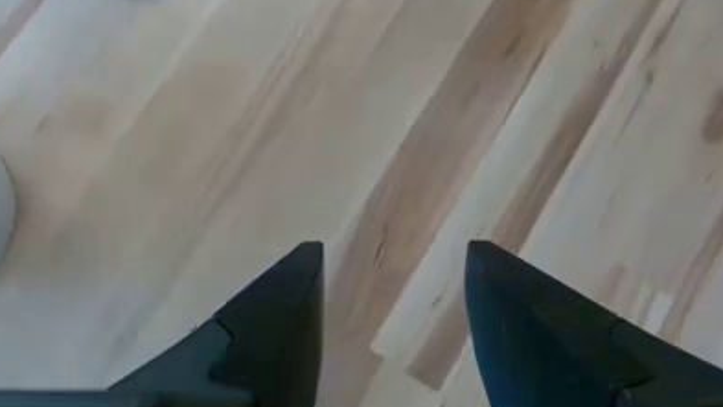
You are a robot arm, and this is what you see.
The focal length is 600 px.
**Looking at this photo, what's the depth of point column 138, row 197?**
331 millimetres.

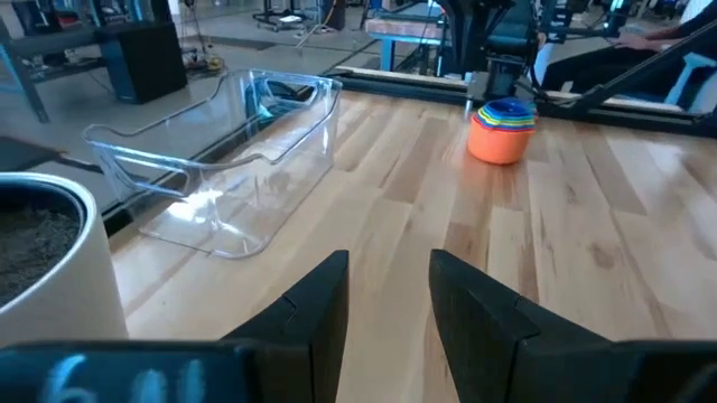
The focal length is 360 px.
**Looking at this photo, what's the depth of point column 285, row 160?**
346 millimetres.

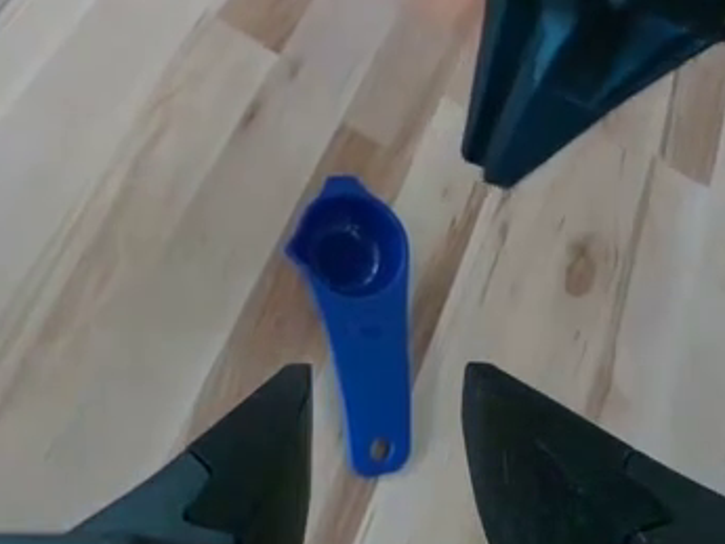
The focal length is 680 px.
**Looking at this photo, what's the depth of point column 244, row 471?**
68 millimetres.

